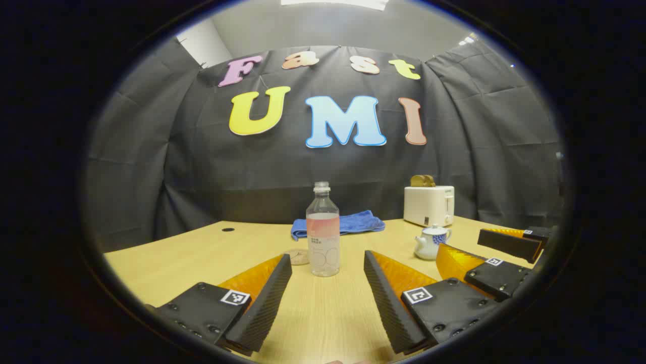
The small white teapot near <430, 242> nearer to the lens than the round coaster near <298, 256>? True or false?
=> True.
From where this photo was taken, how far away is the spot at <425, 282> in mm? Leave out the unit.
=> 74
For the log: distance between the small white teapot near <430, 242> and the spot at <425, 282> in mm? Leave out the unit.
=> 282
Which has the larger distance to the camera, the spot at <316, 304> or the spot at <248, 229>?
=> spot at <248, 229>
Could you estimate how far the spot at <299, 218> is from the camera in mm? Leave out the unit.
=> 751
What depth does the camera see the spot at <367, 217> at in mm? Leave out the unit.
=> 671
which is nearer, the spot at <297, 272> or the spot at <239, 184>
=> spot at <297, 272>
